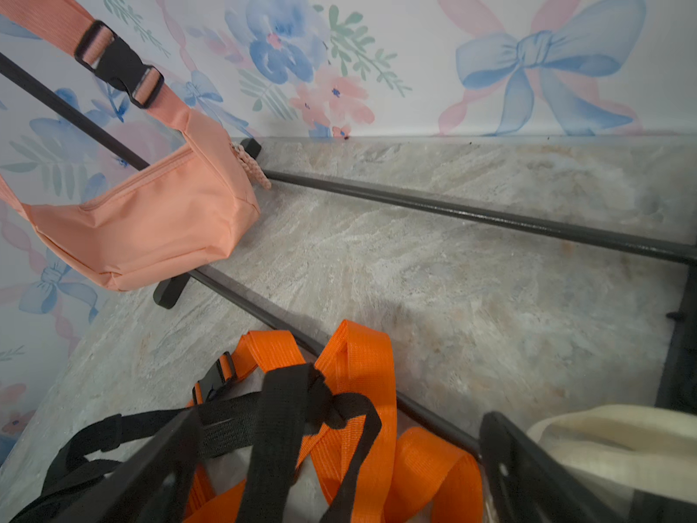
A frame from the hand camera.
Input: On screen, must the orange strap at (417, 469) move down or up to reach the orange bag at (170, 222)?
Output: up
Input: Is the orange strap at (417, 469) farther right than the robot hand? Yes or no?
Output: yes
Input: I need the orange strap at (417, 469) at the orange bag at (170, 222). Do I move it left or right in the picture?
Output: left
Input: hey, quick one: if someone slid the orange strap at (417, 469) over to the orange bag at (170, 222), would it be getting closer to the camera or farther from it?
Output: farther
